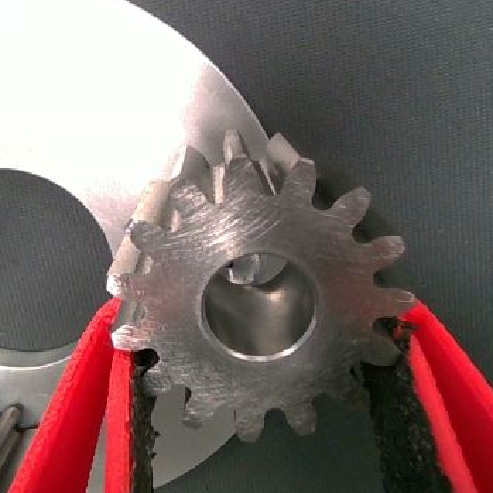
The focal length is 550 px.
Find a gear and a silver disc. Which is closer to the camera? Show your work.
Gear: at (276, 342), depth ≈ 7.6 cm
Silver disc: at (40, 74), depth ≈ 11.6 cm
Comparison: 7.6 < 11.6
Closer: gear
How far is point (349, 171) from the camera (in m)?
0.127
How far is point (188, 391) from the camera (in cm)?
8.0
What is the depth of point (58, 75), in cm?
11.6
